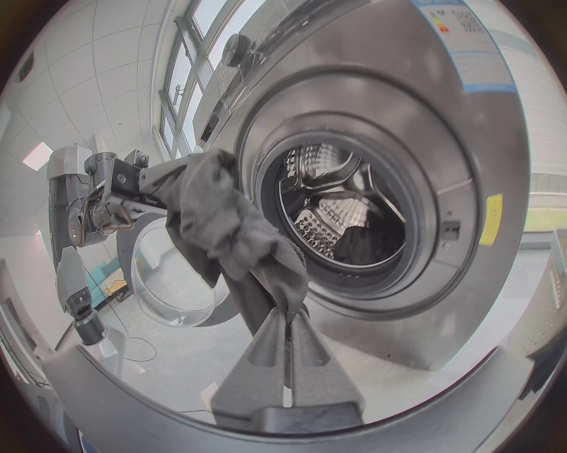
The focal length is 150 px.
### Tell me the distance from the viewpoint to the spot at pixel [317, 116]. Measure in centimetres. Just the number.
16.5

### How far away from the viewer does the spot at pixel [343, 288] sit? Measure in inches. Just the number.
11.9

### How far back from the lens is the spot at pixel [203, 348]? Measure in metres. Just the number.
0.602

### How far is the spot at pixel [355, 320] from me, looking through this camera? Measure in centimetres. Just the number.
31.0

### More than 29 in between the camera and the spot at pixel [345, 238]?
No

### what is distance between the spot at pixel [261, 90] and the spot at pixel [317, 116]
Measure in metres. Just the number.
0.097

